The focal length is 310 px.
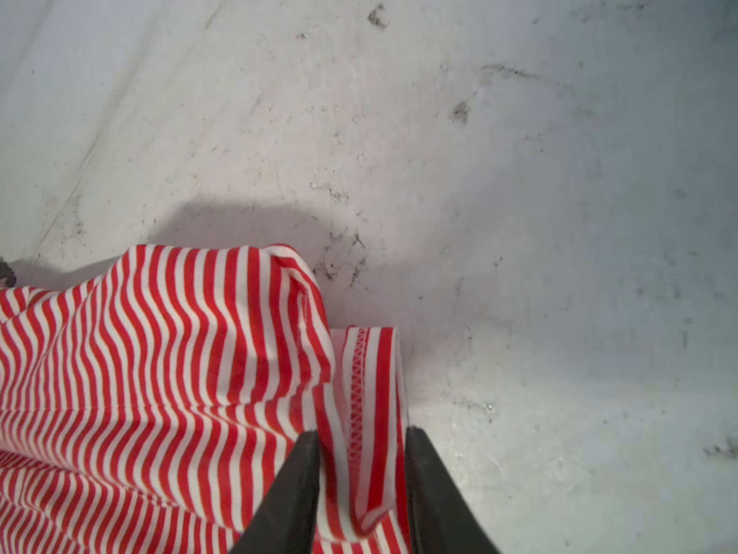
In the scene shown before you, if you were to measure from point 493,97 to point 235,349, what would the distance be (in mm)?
140

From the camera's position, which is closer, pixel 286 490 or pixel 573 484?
pixel 286 490

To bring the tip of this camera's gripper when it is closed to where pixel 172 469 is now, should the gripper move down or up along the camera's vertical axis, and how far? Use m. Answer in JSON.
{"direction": "down", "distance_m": 0.031}

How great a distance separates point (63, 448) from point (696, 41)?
1.061 feet

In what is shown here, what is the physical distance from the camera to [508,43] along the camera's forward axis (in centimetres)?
12.1

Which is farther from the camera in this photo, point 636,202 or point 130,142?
point 130,142

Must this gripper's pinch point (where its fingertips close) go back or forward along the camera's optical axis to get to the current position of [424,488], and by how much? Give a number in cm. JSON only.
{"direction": "back", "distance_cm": 2.4}

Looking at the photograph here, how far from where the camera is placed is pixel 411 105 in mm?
132

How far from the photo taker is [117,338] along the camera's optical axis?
15.0 cm

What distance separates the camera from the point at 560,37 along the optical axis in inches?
4.58

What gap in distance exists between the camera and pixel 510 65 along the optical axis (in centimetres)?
12.2

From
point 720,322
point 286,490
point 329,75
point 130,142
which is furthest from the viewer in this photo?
point 130,142

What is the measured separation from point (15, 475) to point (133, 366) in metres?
0.136

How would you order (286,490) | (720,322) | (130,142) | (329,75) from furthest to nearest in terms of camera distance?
(130,142), (329,75), (720,322), (286,490)

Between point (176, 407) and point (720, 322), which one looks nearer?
point (720, 322)

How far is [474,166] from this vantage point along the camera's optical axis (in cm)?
12.7

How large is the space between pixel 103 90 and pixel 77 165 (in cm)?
4.7

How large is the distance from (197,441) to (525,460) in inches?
5.40

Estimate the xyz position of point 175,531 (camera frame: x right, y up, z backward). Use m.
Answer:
(-0.096, -0.118, -0.154)

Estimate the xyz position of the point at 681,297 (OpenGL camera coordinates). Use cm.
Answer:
(10.8, -0.6, -11.1)

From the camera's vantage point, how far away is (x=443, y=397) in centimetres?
13.5

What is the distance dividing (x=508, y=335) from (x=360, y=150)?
0.318 feet

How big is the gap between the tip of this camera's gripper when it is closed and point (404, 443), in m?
0.015

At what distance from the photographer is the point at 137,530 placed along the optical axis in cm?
16.0

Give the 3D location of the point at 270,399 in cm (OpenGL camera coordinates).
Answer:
(-3.9, -4.4, -12.1)

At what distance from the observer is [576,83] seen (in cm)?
11.6

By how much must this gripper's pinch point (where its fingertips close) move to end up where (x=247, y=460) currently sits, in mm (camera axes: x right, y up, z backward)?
(-44, -20, -28)
